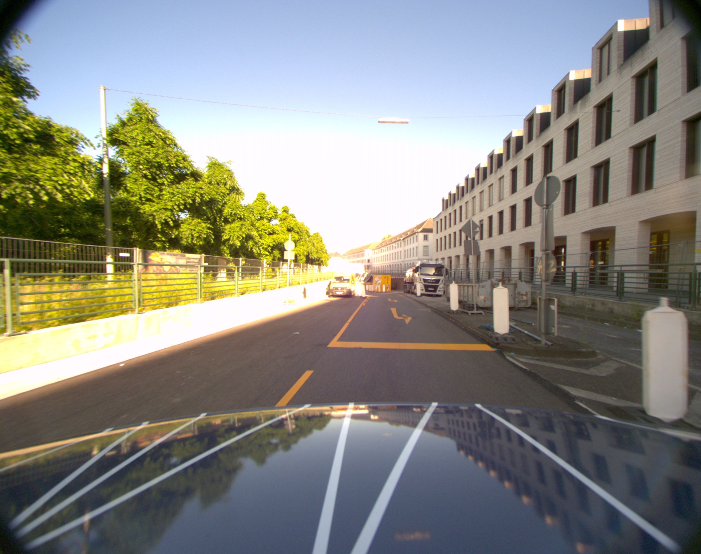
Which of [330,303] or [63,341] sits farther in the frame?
[330,303]

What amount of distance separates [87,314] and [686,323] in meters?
14.0

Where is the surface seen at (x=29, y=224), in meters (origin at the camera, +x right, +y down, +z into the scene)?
(-17.39, -3.00, 13.29)

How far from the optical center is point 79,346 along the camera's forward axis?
4.68 meters

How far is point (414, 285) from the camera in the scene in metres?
25.3

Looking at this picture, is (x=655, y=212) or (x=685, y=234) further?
(x=685, y=234)

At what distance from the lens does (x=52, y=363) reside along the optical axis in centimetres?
431

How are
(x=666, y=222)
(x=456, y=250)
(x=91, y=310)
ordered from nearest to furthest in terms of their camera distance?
(x=91, y=310), (x=666, y=222), (x=456, y=250)

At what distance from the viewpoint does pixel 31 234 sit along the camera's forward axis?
46.1ft

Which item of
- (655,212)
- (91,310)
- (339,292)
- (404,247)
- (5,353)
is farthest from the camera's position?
(404,247)

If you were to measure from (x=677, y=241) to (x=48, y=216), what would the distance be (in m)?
34.6

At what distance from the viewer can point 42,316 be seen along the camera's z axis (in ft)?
17.1

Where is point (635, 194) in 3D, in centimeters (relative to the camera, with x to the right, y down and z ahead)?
(1512, -454, 1312)

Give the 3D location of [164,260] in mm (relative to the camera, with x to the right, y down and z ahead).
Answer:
(-8033, -823, 10524)

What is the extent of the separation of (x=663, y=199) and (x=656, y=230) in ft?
14.6

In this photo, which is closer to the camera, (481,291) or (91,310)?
(91,310)

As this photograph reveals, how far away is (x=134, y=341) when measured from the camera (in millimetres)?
5681

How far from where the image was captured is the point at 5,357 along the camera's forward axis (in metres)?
3.77

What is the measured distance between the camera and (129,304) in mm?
6685

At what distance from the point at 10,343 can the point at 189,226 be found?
11.8 metres

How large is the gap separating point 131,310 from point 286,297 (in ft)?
29.2

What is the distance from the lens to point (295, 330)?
321 inches

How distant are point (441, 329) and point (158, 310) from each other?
817cm
